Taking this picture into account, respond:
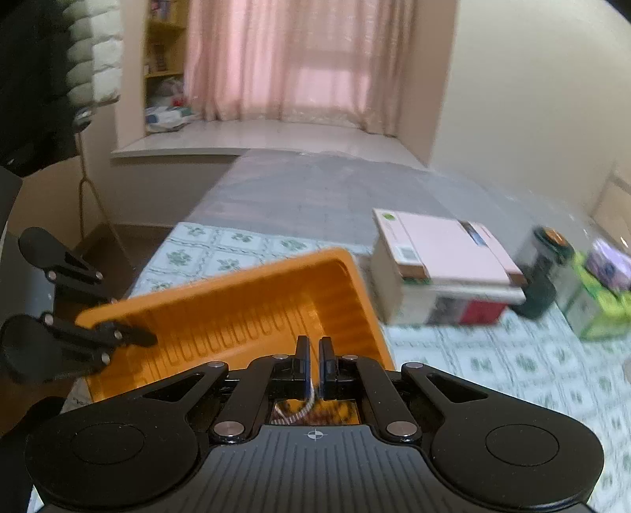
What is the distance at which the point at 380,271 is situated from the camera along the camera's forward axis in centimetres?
47.5

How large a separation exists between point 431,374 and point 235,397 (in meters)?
0.056

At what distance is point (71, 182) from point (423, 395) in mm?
1687

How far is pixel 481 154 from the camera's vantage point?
3.534ft

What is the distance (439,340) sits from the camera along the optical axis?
416 millimetres

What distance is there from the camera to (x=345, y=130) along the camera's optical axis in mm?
1693

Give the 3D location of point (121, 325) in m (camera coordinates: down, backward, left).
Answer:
(0.042, -0.199, 0.155)

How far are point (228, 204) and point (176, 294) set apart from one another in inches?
19.78

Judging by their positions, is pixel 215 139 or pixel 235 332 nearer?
pixel 235 332

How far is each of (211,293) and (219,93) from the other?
1846 millimetres

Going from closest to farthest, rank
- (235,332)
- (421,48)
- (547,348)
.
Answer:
(235,332) < (547,348) < (421,48)

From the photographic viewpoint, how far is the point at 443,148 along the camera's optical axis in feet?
3.601

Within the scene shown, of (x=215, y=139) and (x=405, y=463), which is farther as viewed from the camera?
(x=215, y=139)

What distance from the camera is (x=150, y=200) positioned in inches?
51.47

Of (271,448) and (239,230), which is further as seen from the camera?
(239,230)

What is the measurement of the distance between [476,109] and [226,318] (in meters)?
1.267

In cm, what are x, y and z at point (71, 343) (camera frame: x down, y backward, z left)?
(4.8, -14.7, 16.7)

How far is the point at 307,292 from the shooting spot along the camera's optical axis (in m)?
0.321

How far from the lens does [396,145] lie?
1.521 metres

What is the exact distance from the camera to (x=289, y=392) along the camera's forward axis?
0.089m

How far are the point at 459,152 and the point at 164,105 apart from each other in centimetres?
167.6

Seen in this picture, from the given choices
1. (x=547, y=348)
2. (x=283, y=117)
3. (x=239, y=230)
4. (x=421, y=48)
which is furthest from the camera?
(x=283, y=117)

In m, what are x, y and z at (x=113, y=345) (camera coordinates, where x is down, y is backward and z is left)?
(0.054, -0.181, 0.152)
